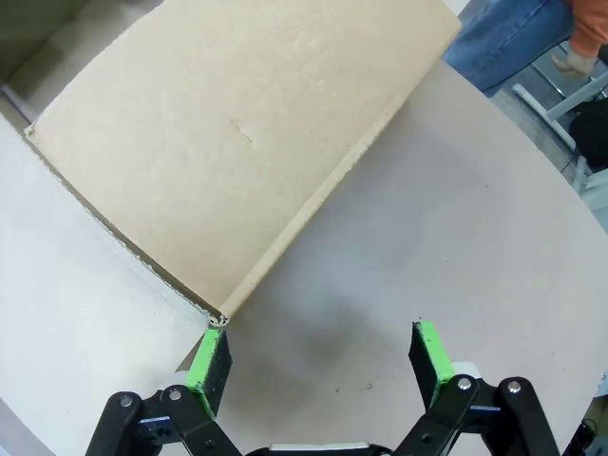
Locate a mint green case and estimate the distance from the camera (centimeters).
Not in the image

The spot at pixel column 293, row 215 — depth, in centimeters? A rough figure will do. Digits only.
16

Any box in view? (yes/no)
Yes

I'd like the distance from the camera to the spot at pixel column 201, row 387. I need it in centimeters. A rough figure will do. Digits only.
10

